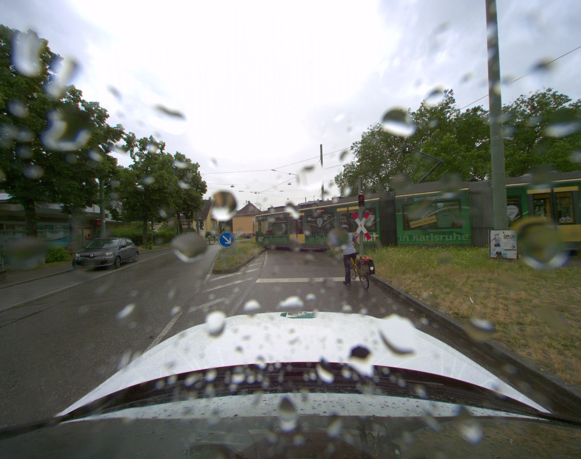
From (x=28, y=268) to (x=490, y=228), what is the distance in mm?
20265

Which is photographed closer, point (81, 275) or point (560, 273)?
point (560, 273)

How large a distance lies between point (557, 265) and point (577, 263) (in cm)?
101

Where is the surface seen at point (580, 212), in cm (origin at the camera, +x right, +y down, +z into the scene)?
(1120, -66, 820)

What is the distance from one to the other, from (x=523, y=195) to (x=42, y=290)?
17.7 meters

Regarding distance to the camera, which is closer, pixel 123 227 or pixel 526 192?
pixel 526 192

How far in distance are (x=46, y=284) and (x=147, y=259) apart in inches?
266

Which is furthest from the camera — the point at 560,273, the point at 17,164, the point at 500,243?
the point at 17,164

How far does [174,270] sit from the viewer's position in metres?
9.66

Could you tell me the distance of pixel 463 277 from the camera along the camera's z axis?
18.0ft

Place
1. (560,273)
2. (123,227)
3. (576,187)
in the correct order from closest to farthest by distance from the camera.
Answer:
1. (560,273)
2. (576,187)
3. (123,227)

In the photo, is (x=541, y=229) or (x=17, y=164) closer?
(x=541, y=229)

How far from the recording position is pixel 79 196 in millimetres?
16469

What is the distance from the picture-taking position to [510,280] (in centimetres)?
504

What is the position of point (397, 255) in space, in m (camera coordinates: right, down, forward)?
(3.68, 0.87, 7.48)

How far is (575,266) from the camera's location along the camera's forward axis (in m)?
6.07

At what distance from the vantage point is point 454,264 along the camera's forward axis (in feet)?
20.5

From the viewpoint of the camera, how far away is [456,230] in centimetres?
955

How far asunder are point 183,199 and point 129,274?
21194 mm

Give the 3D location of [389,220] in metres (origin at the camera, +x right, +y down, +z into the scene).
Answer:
(5.07, -0.48, 11.09)

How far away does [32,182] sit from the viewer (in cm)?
1289

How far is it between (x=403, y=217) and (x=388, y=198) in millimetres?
1219

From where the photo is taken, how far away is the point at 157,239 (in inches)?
1278
